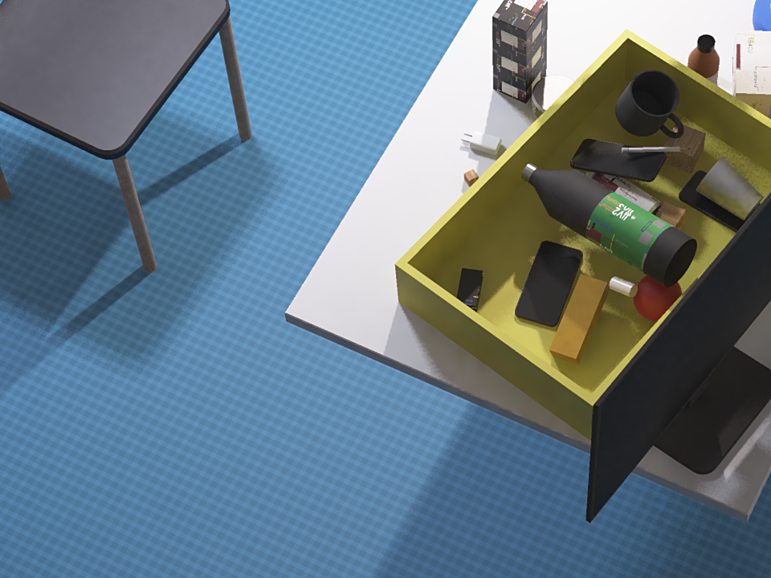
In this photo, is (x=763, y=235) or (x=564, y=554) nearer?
(x=763, y=235)

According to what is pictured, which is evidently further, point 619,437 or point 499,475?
point 499,475

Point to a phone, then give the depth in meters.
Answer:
[617,160], 3.556 meters

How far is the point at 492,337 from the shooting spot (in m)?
3.354

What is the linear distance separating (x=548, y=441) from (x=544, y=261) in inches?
32.10

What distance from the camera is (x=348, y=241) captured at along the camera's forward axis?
3586 mm

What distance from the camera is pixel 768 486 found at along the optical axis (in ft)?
13.759

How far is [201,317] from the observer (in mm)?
4454

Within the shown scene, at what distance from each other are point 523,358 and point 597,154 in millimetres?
437

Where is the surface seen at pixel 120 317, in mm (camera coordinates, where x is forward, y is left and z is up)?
(4464, 551, -59)

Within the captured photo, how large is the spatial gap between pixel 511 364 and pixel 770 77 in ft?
2.279

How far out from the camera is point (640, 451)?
127.02 inches

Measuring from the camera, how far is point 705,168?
11.872ft

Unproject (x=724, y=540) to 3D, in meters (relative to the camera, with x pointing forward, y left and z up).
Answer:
(4.141, -0.655, -0.486)

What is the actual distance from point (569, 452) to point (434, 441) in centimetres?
27.1

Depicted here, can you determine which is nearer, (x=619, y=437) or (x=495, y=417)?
(x=619, y=437)

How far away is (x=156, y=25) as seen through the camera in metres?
4.266

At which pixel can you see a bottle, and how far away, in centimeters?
[613,223], 340.0 centimeters

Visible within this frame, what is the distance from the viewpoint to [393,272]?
3551 millimetres
